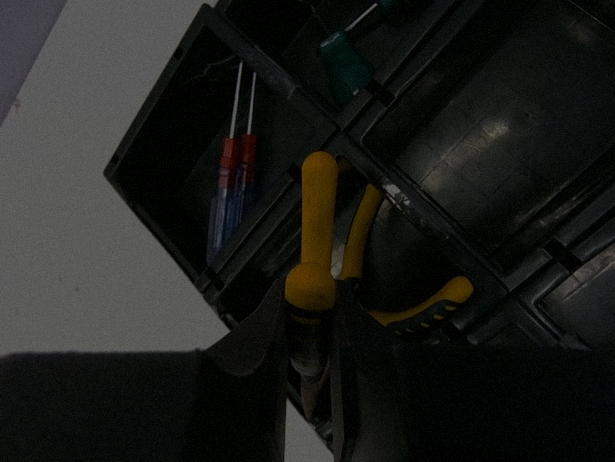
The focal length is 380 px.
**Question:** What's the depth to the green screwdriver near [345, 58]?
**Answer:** The camera is 10.1 inches from the green screwdriver near [345, 58].

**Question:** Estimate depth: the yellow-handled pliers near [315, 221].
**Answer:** Close to 4.8 inches.

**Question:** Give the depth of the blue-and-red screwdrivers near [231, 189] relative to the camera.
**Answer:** Around 11.3 inches.

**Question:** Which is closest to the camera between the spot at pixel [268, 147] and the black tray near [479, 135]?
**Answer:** It's the black tray near [479, 135].

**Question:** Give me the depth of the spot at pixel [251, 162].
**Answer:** The depth is 11.6 inches.

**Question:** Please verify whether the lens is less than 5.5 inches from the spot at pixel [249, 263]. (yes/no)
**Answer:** no

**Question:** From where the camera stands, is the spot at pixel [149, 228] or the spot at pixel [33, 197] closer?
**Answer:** The closer one is the spot at pixel [149, 228].

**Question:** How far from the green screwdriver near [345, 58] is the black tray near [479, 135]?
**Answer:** Approximately 4.1 inches.

